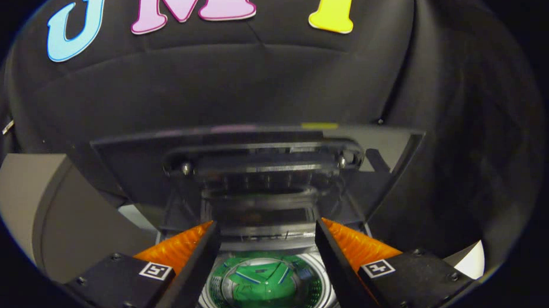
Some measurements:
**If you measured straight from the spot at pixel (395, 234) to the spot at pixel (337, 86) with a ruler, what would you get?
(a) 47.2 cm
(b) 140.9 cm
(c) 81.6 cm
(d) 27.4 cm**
(c)

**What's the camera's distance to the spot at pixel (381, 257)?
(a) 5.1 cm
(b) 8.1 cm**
(b)

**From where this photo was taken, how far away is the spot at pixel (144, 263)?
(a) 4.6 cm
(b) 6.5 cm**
(b)

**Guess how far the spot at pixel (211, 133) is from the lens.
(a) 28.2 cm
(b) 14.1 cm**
(b)

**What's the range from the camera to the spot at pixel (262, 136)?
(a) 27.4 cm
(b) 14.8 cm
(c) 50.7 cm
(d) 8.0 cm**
(b)

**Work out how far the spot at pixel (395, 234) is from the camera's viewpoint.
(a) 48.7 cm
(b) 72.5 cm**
(b)

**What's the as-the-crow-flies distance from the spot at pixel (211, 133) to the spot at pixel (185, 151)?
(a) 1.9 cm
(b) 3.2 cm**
(b)

